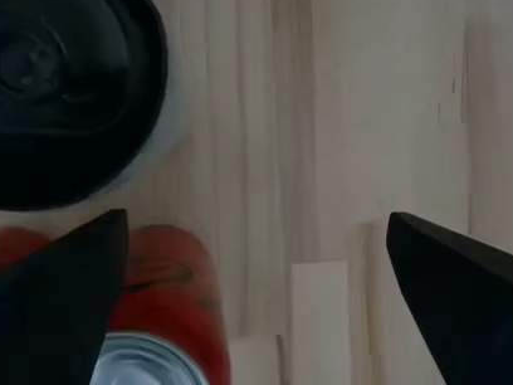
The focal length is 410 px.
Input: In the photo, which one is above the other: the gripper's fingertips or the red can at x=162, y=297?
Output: The gripper's fingertips.
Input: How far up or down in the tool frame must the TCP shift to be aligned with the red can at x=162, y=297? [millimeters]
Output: Down: 29 mm.
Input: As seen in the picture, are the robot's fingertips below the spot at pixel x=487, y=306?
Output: No.
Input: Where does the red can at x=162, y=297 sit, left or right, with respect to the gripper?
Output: Left.
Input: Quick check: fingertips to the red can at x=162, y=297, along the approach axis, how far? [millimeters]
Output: About 10 mm.
